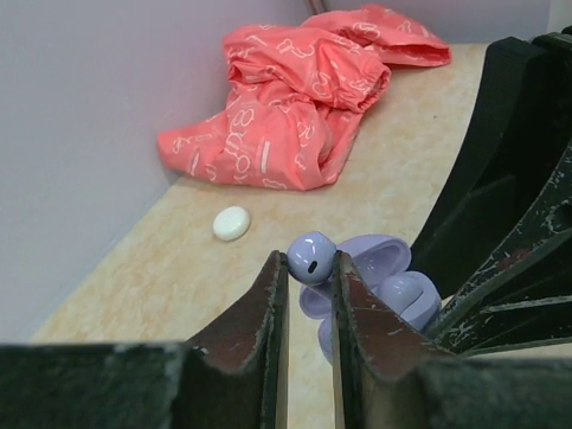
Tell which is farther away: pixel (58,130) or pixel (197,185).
pixel (197,185)
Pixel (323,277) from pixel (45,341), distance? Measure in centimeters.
58.5
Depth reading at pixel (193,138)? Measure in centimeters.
69.6
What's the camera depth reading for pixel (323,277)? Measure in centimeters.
14.0
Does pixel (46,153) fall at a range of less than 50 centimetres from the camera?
No
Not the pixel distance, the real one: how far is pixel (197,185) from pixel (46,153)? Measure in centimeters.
20.4
